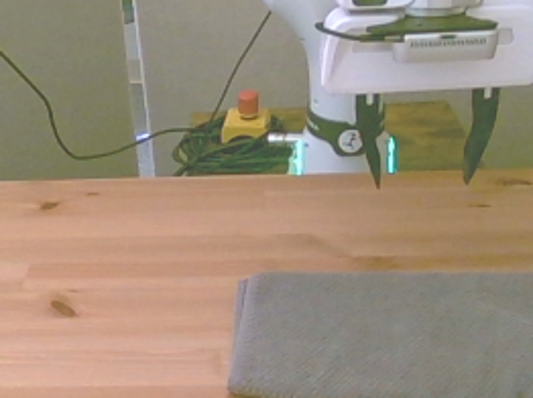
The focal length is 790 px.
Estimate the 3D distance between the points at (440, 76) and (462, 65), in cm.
2.1
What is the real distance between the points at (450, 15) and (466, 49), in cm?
4.0
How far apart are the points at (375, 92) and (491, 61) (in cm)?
10.5
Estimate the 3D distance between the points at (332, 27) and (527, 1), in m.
0.170
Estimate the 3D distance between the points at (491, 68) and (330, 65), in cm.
14.4
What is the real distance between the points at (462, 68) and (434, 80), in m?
0.027
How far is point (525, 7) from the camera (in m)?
0.687
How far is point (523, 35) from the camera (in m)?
0.698
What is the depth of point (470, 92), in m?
0.739
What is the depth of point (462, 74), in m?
0.715
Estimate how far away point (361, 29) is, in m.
0.696
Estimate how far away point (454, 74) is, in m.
0.716
